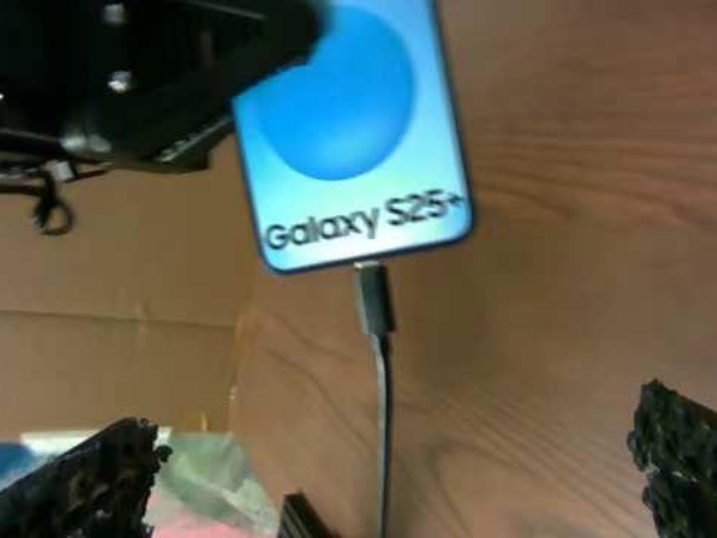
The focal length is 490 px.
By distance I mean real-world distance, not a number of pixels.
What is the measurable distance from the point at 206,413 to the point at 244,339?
0.16m

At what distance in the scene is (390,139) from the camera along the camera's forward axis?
0.15 m

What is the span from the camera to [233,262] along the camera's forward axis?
0.91 meters

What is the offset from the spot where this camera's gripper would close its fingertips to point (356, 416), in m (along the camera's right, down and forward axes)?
(-0.005, 0.129, 0.446)

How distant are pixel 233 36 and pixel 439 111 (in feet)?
0.23

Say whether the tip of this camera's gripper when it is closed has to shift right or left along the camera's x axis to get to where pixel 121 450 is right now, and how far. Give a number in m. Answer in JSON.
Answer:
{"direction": "left", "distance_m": 0.045}

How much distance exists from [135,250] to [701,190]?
0.81 meters

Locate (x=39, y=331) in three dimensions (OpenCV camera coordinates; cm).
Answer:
(-51.4, 10.0, 79.1)

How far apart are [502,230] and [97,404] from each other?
77.6 centimetres

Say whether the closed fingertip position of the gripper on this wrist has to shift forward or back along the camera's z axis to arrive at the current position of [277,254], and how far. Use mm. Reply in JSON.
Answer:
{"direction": "forward", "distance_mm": 71}

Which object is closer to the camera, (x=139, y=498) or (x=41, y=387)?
(x=139, y=498)

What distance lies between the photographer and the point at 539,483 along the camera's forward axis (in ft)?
1.07

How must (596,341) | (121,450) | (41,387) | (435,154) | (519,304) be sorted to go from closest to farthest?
(121,450) < (435,154) < (596,341) < (519,304) < (41,387)

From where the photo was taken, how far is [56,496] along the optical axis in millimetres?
70

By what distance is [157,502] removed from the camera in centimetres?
93.5

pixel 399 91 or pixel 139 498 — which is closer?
pixel 139 498

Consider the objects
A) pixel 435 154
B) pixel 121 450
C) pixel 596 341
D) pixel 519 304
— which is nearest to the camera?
pixel 121 450

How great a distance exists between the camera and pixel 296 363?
704mm

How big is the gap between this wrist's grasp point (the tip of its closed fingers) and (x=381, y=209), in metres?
0.08

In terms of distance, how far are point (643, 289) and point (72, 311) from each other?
0.83 metres

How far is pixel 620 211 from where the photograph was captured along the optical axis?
11.84 inches

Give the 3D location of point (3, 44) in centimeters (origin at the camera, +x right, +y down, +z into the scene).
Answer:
(-10.2, -6.5, 14.2)

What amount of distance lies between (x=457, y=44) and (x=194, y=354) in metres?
0.70

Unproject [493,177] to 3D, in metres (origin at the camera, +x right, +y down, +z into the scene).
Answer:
(0.114, -0.078, 0.405)

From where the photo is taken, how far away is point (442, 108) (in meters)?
0.14

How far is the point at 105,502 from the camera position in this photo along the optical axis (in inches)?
3.26

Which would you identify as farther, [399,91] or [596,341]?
[596,341]
